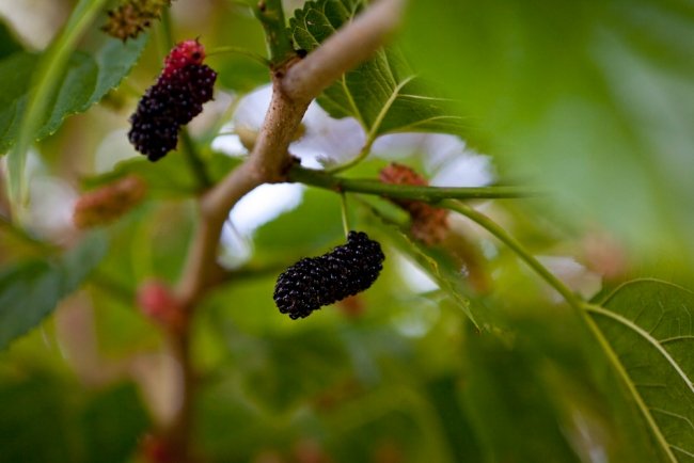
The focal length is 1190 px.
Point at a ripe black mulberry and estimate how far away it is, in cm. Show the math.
Location: (172, 100)
Endpoints: (142, 153), (202, 46)
Size in the image = √((202 - 142)² + (153 - 46)²) = 123 px
Real size ≈ 2.6 cm
Depth = focal length × real size / size in the image = 1190 × 2.6 / 123 = 25.2 cm
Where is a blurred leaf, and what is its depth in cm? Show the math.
Location: (164, 174)
Endpoints: (81, 182), (239, 161)
Size in the image = √((239 - 81)² + (182 - 161)²) = 159 px
Real size ≈ 4.4 cm
Depth = focal length × real size / size in the image = 1190 × 4.4 / 159 = 32.9 cm
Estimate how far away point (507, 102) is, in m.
0.19
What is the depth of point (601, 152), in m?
0.19
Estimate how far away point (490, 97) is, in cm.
19.2
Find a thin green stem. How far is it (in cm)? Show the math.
Location: (573, 303)
Endpoints: (454, 201), (676, 459)
Size in the image = √((676 - 454)² + (459 - 201)²) = 340 px
Real size ≈ 7.8 cm
Depth = focal length × real size / size in the image = 1190 × 7.8 / 340 = 27.3 cm
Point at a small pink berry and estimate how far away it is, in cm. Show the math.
Location: (160, 304)
Endpoints: (141, 285), (182, 326)
Size in the image = √((182 - 141)² + (326 - 285)²) = 58 px
Real size ≈ 1.7 cm
Depth = focal length × real size / size in the image = 1190 × 1.7 / 58 = 34.9 cm
